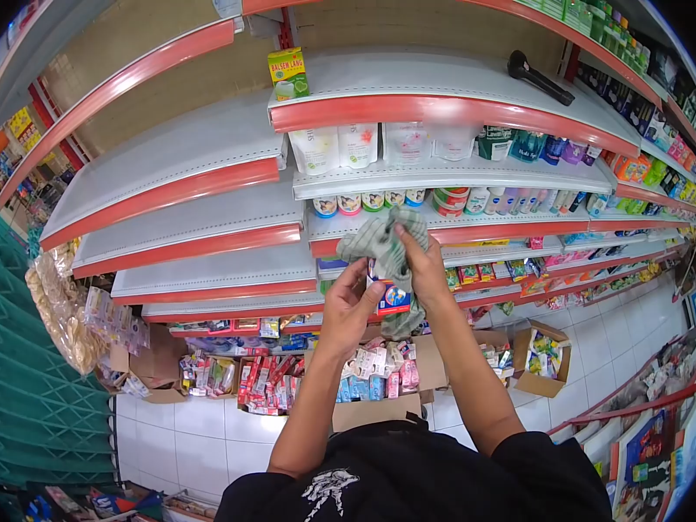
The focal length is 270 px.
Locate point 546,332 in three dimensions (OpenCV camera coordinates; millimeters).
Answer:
(1086, 373, 1124)

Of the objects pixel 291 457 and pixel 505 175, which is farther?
pixel 505 175

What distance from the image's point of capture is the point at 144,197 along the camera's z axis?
40.7cm

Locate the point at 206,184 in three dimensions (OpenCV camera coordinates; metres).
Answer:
(-0.248, -0.138, 0.411)

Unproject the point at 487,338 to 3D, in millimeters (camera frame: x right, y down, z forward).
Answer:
(723, 394, 1208)

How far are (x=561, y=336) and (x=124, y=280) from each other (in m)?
2.22

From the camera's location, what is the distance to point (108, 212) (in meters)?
0.41

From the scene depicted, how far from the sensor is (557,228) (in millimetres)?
681

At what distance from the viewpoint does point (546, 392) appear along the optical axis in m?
0.99

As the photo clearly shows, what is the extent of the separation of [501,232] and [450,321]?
1.844 ft

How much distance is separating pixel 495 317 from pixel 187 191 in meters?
1.54

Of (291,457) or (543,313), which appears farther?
(543,313)

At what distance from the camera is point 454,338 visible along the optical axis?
1.042ft

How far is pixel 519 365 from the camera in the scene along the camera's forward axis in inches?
43.10

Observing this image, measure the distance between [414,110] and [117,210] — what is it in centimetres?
61.6

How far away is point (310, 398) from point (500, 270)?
861 millimetres

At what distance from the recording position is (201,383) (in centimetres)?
115.4

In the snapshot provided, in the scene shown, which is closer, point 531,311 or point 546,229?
point 546,229

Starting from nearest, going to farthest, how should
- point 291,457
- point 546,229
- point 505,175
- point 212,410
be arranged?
point 291,457
point 505,175
point 546,229
point 212,410

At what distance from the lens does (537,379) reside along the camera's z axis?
1.02 metres

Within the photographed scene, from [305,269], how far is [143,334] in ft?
3.03

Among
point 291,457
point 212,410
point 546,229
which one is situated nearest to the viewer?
point 291,457

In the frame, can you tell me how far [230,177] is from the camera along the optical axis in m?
0.41
